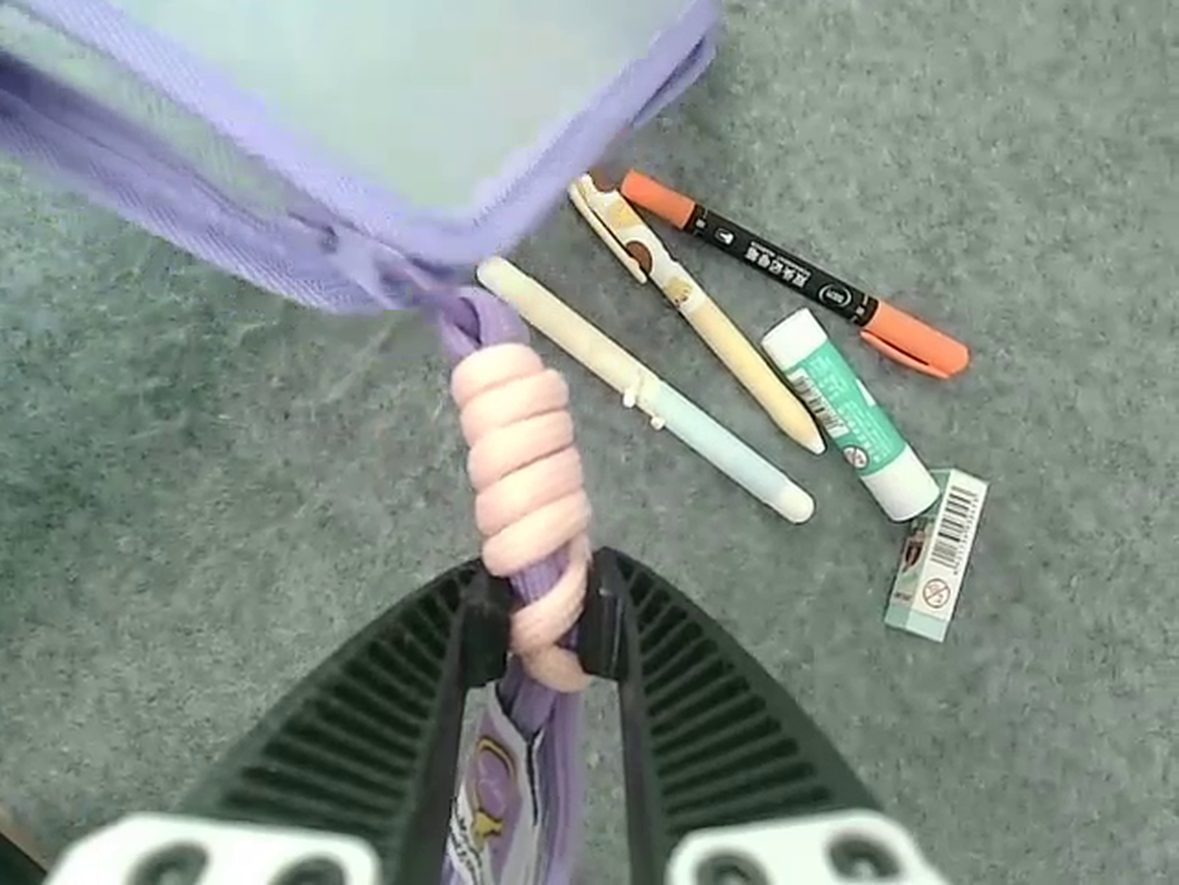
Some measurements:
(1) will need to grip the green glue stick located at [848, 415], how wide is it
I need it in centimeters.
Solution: Around 2.0 cm, I'd say.
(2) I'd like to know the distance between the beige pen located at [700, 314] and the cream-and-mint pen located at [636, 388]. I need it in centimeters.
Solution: That's roughly 3.5 cm.
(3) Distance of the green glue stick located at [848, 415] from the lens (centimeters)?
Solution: 28.4 cm.
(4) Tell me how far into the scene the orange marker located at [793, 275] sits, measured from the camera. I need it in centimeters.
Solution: Roughly 29.1 cm from the viewpoint.
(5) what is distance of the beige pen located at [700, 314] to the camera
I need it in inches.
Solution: The depth is 11.2 in.
